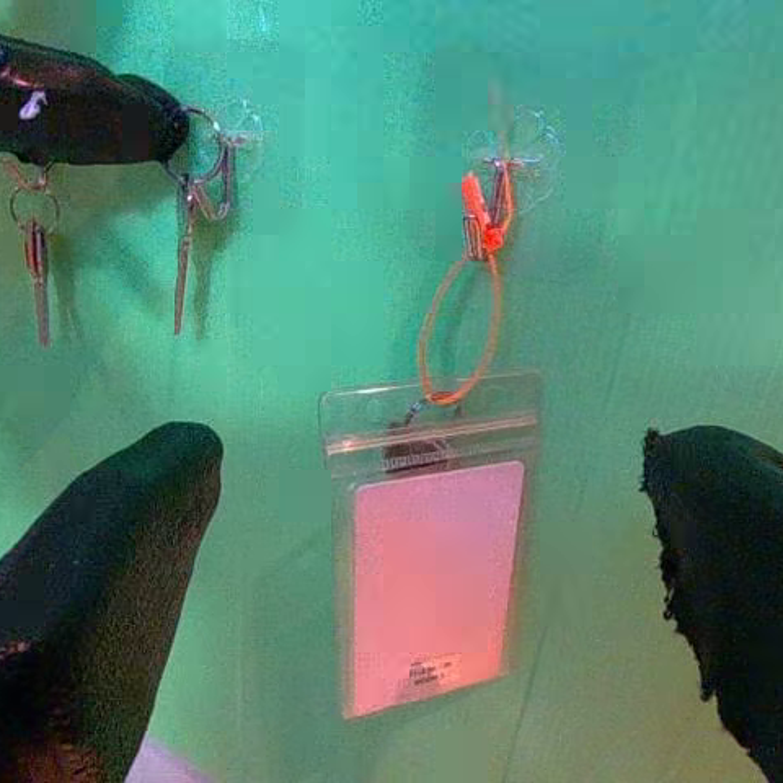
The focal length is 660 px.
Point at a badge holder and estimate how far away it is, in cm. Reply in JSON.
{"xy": [428, 477], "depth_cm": 17.3}
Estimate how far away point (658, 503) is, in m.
0.099
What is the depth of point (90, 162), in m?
0.197
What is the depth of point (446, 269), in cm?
17.7
